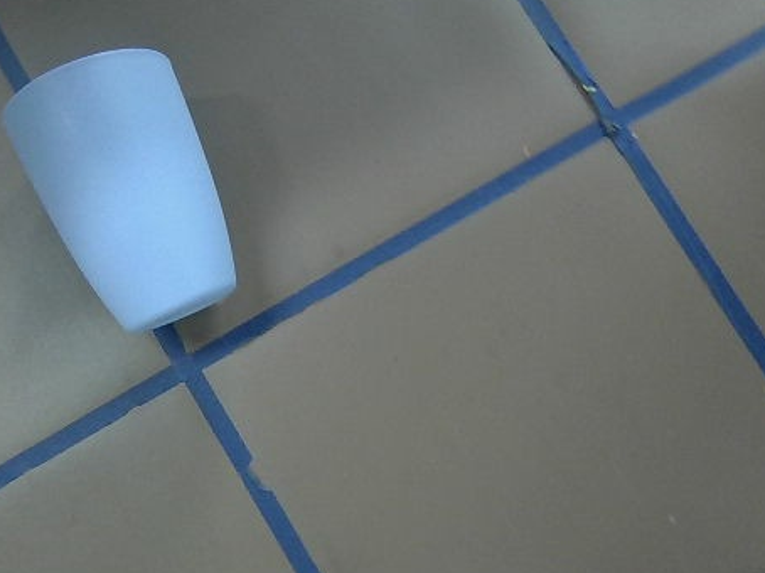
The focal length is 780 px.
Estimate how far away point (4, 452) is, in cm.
37.5
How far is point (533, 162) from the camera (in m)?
0.382
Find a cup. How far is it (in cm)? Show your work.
Pixel: (103, 135)
Edge pixels: (72, 60), (183, 315)
Apparent span = sqrt((183 - 72)**2 + (315 - 60)**2) = 278 px
True span ~ 11.1 cm
Distance = focal length * true span / apparent span = 780 * 11.1 / 278 = 31.1 cm
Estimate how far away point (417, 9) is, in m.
0.392
